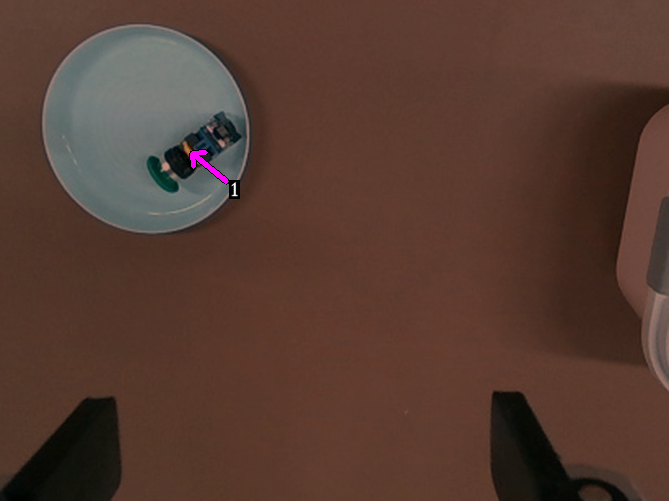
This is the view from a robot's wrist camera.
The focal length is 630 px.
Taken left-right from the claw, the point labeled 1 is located 122 mm to the left.
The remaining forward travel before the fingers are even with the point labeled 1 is 374 mm.
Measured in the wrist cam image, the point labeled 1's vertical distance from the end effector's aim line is 40 mm up.
